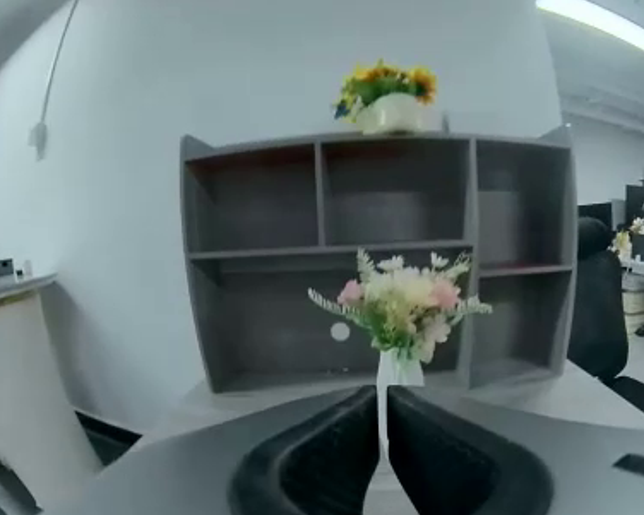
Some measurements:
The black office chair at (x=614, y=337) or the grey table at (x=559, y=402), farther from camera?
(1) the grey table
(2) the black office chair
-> (2) the black office chair
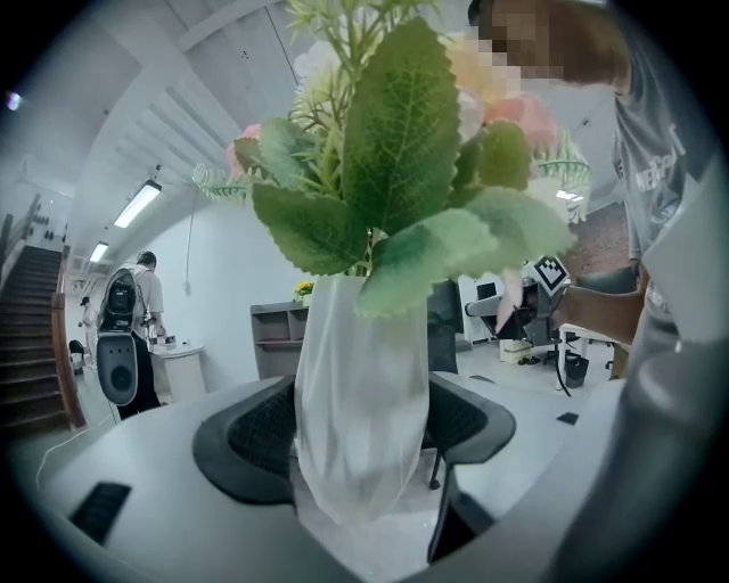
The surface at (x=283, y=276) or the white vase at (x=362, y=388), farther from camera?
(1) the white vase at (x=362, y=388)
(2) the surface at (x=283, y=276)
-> (2) the surface at (x=283, y=276)
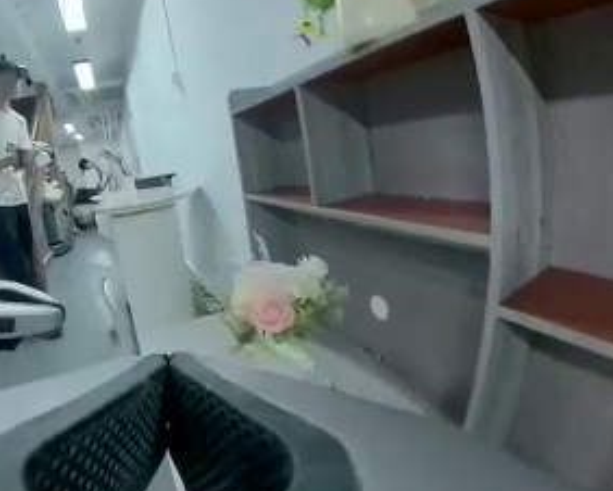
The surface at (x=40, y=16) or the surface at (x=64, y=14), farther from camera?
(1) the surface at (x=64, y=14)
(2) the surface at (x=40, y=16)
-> (2) the surface at (x=40, y=16)
